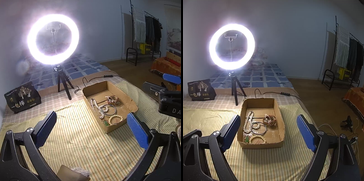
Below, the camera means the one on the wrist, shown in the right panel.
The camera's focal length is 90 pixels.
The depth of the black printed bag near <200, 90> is 450 millimeters.
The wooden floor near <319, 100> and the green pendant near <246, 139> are 1236 millimeters apart.
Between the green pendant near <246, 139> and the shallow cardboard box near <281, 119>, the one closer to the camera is the green pendant.
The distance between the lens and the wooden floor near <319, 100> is 1210 millimeters.
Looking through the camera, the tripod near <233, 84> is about 477 millimeters away.
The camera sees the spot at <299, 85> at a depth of 1634 millimeters.
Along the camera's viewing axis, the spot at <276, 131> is 343 millimeters out.
